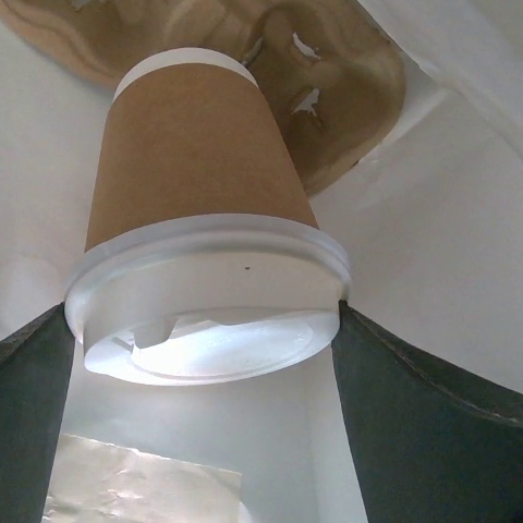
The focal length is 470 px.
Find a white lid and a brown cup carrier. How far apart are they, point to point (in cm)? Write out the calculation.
White lid: pixel (206, 294), depth ≈ 11.2 cm
Brown cup carrier: pixel (335, 98), depth ≈ 25.6 cm
Difference across the image ≈ 12.0 cm
Depth difference = 25.6 - 11.2 = 14.4 cm
Straight-line distance = √(difference across the image² + depth difference²) = √(12.0² + 14.4²) = 18.7 cm
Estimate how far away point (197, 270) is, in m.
0.11
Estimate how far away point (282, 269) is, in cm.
11.8
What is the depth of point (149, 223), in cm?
12.2
